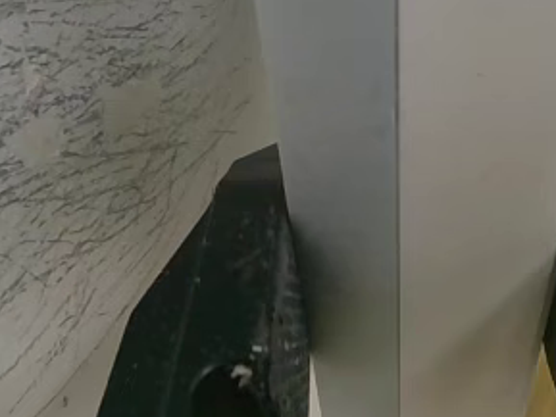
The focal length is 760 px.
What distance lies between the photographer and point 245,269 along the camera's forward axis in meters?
0.068

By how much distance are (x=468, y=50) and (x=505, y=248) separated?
2.2 centimetres

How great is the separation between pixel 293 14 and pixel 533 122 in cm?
2.2

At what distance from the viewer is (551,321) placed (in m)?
0.080

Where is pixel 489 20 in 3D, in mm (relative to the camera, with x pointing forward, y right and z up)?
(55, 16, 14)

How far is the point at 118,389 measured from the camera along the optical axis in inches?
2.53

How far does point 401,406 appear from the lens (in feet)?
0.286

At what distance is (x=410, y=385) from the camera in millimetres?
84

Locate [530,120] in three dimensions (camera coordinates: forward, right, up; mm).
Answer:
(60, 21, 7)

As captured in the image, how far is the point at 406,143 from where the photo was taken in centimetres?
6.1

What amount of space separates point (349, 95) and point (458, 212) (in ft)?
0.049

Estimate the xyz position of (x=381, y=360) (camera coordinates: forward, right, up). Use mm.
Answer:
(82, 11, -16)

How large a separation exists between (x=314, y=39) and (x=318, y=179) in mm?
14

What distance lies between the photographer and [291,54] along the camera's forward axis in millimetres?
61

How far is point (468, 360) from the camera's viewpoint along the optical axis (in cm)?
8.2

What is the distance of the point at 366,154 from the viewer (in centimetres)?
6.4

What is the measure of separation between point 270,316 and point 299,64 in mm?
21

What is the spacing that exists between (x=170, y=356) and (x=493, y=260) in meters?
0.030
